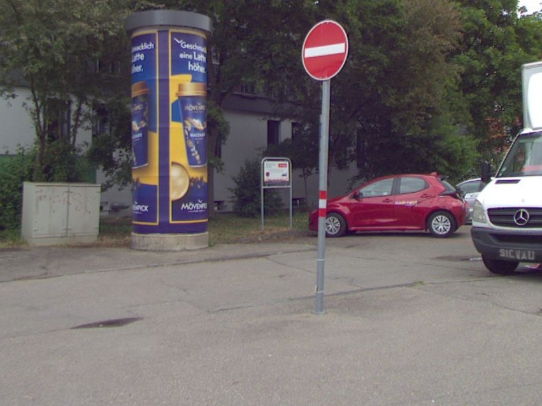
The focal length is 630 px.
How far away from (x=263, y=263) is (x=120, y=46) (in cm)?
560

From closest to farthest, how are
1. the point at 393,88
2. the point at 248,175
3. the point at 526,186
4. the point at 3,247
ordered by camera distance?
the point at 526,186 → the point at 3,247 → the point at 393,88 → the point at 248,175

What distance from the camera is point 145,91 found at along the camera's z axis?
11194 millimetres

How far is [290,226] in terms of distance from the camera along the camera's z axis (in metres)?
17.1

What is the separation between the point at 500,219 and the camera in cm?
910

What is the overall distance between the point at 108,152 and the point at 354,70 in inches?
313

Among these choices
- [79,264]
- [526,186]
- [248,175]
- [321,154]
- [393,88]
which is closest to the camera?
[526,186]

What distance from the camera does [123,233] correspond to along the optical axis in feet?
46.3

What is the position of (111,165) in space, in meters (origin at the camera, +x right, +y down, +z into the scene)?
(-4.09, -0.94, 15.93)

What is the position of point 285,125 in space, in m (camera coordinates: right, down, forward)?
(0.57, -3.05, 25.70)

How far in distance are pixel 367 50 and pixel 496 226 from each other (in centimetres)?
1000

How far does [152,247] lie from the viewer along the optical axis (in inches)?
442

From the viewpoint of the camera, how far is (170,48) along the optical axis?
436 inches

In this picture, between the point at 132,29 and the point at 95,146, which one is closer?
the point at 132,29

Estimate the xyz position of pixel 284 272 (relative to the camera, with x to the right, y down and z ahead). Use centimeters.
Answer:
(18, 96, 919)

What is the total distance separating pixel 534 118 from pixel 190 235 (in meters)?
6.04

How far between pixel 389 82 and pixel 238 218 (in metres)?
5.93

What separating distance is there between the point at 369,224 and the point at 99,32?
7773mm

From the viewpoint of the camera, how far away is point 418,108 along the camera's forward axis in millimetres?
21249

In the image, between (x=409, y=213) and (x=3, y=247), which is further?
(x=409, y=213)

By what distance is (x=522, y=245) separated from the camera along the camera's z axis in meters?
8.76

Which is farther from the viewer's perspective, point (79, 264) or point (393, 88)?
point (393, 88)

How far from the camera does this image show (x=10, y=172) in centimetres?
1359
